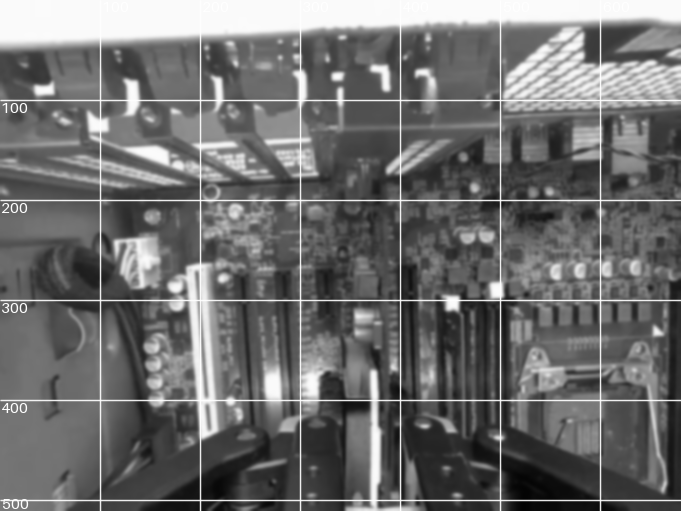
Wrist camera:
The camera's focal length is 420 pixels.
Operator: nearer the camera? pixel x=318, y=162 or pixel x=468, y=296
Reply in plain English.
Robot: Looking at pixel x=318, y=162 and pixel x=468, y=296, the camera sits closer to pixel x=318, y=162.
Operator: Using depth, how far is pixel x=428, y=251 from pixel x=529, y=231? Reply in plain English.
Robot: A straight line from pixel x=428, y=251 to pixel x=529, y=231 would be 2.1 inches long.
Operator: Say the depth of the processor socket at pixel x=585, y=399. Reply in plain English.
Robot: In camera coordinates, the processor socket at pixel x=585, y=399 has a depth of 8.6 inches.
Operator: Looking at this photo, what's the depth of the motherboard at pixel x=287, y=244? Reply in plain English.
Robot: Looking through the camera, the motherboard at pixel x=287, y=244 is about 8.3 inches away.
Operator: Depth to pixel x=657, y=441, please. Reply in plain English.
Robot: The camera is separated from pixel x=657, y=441 by 8.8 inches.
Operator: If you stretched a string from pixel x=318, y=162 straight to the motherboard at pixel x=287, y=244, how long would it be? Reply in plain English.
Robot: The real-world distance between pixel x=318, y=162 and the motherboard at pixel x=287, y=244 is approximately 2.4 inches.
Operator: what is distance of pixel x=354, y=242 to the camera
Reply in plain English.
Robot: The depth of pixel x=354, y=242 is 8.3 inches.
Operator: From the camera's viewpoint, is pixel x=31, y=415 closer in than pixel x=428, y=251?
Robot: yes
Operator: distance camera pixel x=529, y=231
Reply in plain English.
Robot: Pixel x=529, y=231 sits 8.4 inches from the camera.
